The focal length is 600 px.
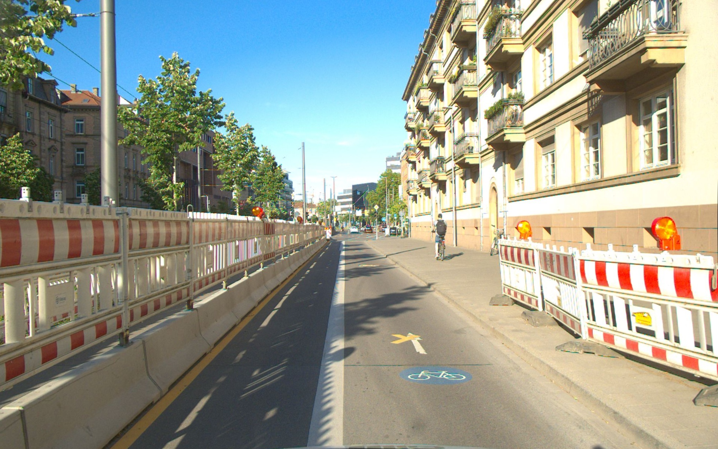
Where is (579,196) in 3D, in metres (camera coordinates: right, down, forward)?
(6.20, -0.67, 17.49)

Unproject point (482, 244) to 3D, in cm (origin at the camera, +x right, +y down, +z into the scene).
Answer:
(585, 111, 3002)

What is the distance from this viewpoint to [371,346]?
7.51 m

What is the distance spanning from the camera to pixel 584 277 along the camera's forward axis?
6.77 meters

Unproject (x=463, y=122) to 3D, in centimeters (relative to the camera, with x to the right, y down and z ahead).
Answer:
(587, -558, 3607)

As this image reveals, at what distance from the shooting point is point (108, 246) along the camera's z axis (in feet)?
15.3

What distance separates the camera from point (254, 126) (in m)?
27.4

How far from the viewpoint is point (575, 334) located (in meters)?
7.52

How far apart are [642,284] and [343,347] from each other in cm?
342

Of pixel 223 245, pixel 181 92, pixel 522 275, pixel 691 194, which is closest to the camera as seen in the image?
pixel 223 245

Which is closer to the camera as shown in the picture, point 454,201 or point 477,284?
point 477,284

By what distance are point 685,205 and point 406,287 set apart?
606 centimetres

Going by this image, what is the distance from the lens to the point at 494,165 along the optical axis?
90.2 ft

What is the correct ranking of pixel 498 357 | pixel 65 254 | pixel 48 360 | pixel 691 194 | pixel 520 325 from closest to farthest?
1. pixel 48 360
2. pixel 65 254
3. pixel 498 357
4. pixel 520 325
5. pixel 691 194

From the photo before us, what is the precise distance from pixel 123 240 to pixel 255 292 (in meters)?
6.75

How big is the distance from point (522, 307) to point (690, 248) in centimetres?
425

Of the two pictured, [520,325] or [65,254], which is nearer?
[65,254]

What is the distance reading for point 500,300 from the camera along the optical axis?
35.1 ft

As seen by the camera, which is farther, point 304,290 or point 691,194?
point 304,290

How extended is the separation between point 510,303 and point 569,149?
9147 mm

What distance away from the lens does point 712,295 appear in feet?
16.5

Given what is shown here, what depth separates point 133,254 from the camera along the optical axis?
17.0 ft

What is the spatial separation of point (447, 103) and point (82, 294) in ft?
124
